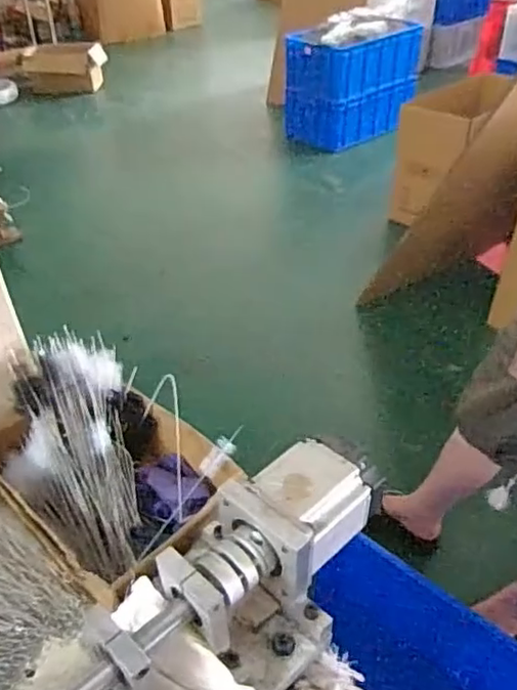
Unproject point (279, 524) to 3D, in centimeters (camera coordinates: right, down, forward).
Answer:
(1.6, 13.8, 46.3)

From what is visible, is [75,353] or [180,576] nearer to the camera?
[180,576]

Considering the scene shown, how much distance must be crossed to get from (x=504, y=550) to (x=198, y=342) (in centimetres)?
155.7

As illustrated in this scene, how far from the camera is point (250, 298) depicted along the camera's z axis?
2742 millimetres

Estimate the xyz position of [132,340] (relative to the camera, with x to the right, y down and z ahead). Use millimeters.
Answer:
(-465, -9, 2262)

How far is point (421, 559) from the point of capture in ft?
4.736

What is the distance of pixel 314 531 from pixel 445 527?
106.7 cm

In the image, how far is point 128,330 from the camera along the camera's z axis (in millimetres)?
2295

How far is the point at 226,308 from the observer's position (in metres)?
2.706

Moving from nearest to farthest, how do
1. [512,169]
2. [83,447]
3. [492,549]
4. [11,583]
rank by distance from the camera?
[11,583], [83,447], [492,549], [512,169]

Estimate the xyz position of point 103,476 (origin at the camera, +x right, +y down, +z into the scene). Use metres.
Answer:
(-0.166, 0.142, 0.640)

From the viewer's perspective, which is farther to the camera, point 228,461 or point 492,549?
point 492,549

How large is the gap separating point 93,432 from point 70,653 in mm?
230

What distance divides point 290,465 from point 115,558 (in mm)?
231

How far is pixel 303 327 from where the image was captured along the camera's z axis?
9.247 feet

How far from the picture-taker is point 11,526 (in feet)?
2.061

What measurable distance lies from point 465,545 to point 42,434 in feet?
3.527

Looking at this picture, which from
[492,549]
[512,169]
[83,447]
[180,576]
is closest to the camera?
[180,576]

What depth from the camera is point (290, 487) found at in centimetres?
48.9

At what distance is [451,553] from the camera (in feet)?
4.643

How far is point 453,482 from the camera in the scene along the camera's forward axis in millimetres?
1394

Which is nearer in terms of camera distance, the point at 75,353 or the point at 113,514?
the point at 113,514
